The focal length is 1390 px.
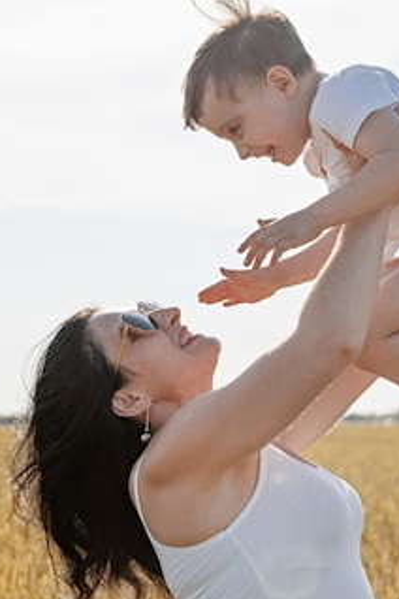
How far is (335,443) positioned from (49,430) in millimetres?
28937

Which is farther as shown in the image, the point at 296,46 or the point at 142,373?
the point at 296,46

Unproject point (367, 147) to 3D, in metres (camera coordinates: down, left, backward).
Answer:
(-0.34, -0.37, -3.07)

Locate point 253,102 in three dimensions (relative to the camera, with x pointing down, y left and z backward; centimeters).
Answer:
(-50, -14, -354)

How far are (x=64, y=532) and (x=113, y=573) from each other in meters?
0.14

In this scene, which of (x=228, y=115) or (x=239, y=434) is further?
(x=228, y=115)

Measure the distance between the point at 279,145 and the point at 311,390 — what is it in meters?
1.20

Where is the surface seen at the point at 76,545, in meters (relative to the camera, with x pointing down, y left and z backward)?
(0.52, 0.26, -3.02)

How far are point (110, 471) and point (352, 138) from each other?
3.01 feet

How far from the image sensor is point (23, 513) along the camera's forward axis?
3.07m

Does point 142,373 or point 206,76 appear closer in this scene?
point 142,373

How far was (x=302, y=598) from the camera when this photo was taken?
2604 millimetres

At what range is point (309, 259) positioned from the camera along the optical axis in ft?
11.2

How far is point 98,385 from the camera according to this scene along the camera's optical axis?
2793 mm

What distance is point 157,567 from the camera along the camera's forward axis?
300cm

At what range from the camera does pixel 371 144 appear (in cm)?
306

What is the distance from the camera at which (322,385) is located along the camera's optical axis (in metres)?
2.55

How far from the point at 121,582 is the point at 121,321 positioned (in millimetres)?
636

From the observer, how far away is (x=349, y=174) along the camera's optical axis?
332cm

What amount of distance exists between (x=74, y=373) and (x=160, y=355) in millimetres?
184

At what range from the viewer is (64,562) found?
3104 mm
